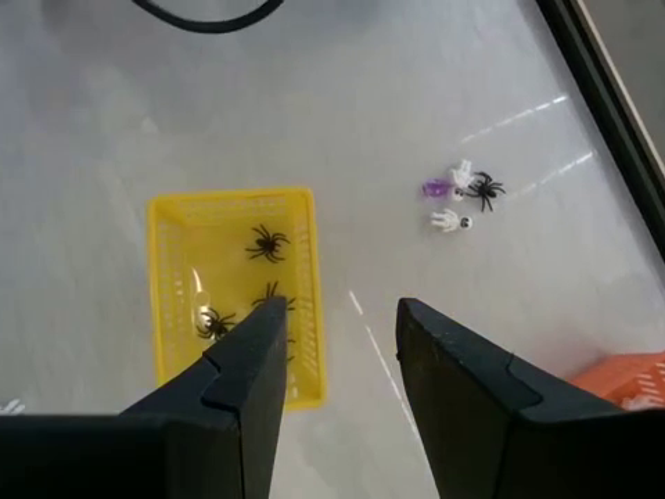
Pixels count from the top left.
### What is the depth value of the orange basket at (653, 379), in m? No need to be exact. Reply in plain English.
About 0.36 m.

### What is the depth value of the spider at (268, 243), in m? No need to be exact. Reply in plain English.
About 0.36 m.

### What is the depth value of the yellow basket at (207, 277), in m? No need to be exact. Reply in plain English.
About 0.35 m.

